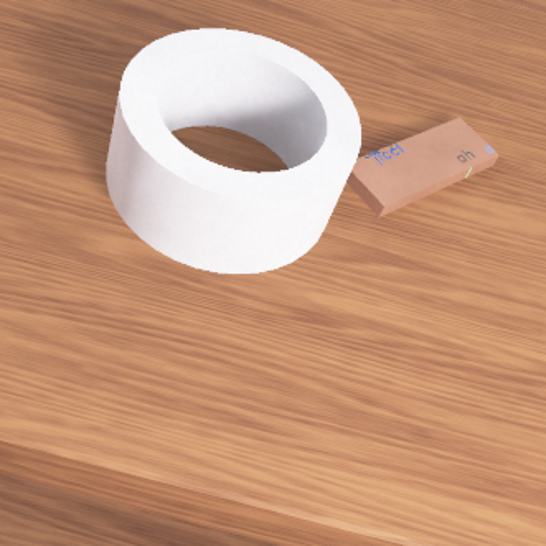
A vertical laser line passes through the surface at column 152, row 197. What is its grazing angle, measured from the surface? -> 0 degrees.
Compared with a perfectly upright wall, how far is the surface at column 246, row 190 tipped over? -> 89 degrees.
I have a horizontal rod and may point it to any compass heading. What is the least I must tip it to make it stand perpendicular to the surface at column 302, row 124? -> 0 degrees.
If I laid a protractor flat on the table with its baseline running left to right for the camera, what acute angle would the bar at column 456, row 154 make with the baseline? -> 37 degrees.
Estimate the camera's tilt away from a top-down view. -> 40 degrees.
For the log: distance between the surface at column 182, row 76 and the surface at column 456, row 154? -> 15 cm.
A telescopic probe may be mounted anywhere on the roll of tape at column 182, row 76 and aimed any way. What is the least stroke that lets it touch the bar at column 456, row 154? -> 1 cm.
